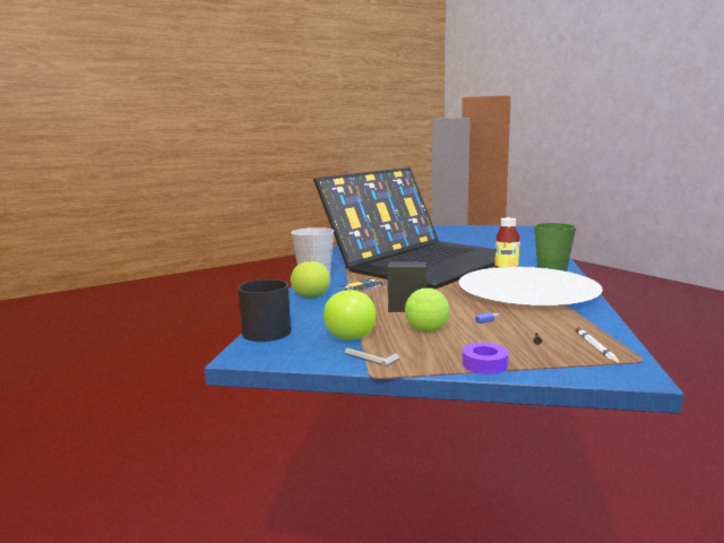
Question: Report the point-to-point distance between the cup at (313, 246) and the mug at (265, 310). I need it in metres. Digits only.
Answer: 0.31

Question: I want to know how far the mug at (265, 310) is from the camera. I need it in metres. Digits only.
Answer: 0.81

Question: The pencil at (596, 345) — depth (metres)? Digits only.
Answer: 0.75

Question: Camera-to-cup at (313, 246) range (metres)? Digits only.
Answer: 1.09

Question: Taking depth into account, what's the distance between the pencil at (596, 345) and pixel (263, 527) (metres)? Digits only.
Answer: 1.00

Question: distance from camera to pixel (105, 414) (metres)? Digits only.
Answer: 1.95

